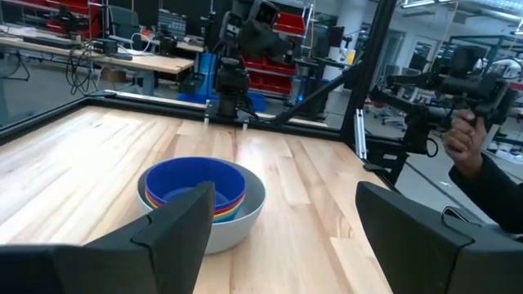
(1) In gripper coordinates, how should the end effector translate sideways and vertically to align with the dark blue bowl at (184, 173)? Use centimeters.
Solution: Left by 12.4 centimeters and down by 10.5 centimeters.
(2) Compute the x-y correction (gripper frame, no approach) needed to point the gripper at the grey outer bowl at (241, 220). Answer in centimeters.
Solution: Left by 3.5 centimeters and down by 11.6 centimeters.
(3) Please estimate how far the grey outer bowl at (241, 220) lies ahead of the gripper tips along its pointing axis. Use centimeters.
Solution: Approximately 14.9 centimeters.
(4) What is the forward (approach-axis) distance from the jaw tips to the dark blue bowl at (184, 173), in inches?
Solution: Approximately 9.6 inches.
